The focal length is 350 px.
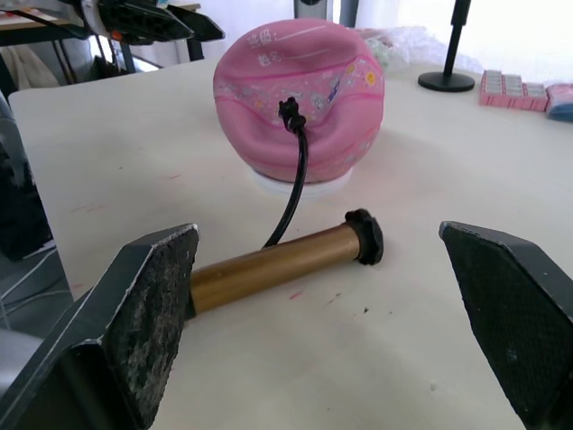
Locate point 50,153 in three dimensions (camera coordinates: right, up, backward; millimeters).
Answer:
(-313, 81, -462)

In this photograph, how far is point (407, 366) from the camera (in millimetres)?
212

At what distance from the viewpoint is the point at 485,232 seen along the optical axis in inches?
3.43

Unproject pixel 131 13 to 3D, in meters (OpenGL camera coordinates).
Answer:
(-0.147, 0.190, -0.328)

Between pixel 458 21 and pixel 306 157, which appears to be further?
pixel 458 21

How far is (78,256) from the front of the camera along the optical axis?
298 mm

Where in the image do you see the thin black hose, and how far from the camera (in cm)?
(298,183), 27.9 cm

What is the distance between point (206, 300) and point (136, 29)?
274 mm

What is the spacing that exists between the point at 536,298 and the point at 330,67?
0.317 metres

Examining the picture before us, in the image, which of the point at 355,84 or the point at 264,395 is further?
the point at 355,84

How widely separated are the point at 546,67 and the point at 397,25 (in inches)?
14.81

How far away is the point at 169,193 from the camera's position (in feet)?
1.231

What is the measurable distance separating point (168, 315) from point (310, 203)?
27.9 centimetres

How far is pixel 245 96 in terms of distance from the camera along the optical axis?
360mm

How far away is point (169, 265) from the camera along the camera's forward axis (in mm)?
80

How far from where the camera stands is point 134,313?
0.064 m

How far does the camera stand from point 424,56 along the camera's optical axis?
27.78 inches

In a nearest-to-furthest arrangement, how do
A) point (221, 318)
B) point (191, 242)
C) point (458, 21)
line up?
point (191, 242) → point (221, 318) → point (458, 21)
